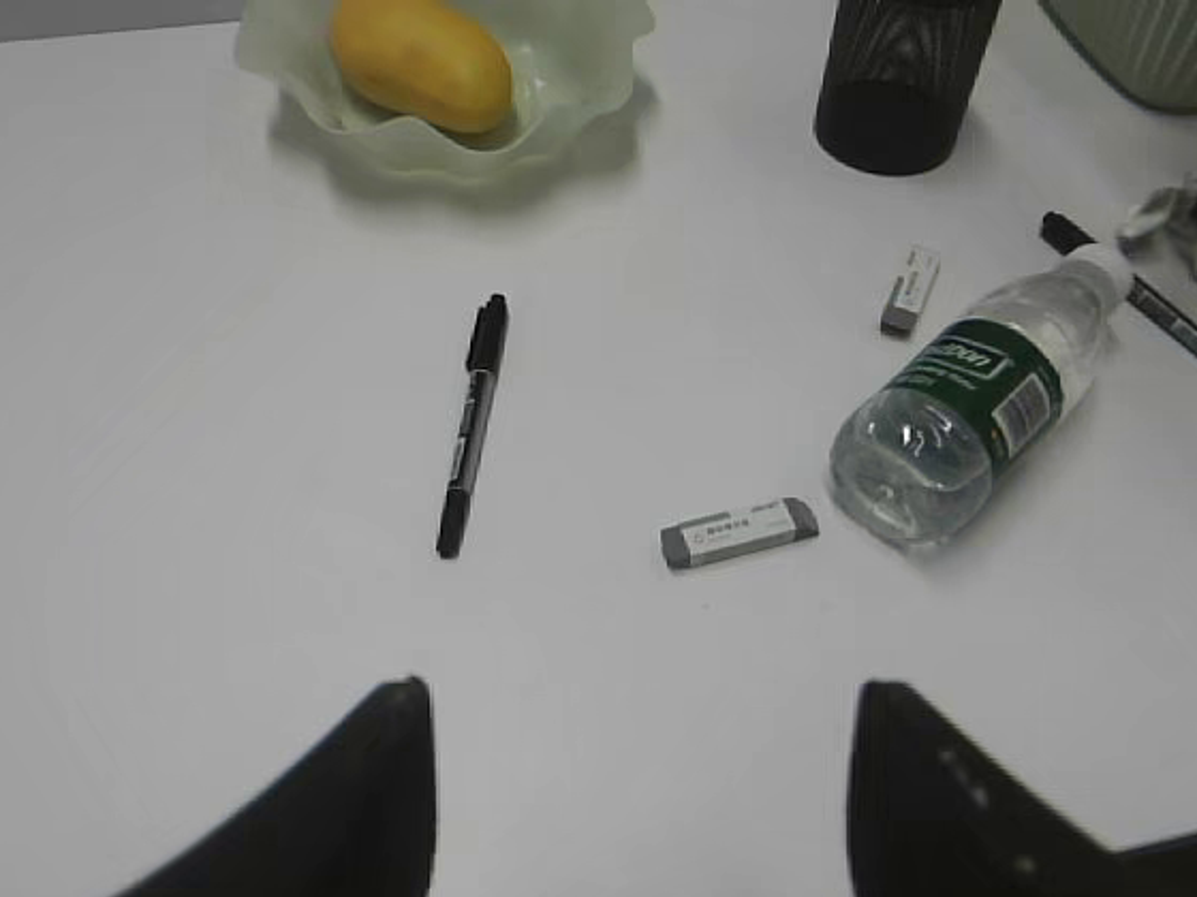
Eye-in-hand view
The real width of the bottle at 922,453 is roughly 5.3 centimetres.
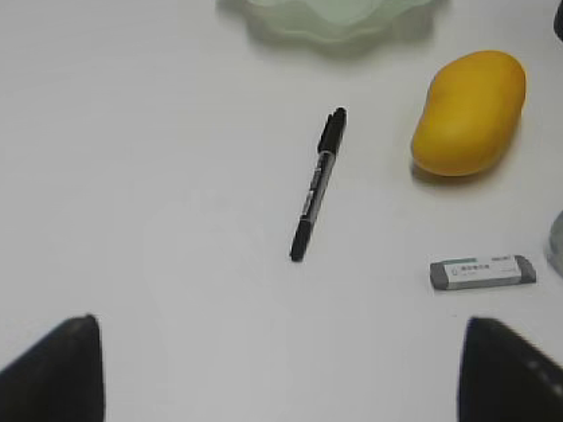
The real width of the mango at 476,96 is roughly 6.3 centimetres.
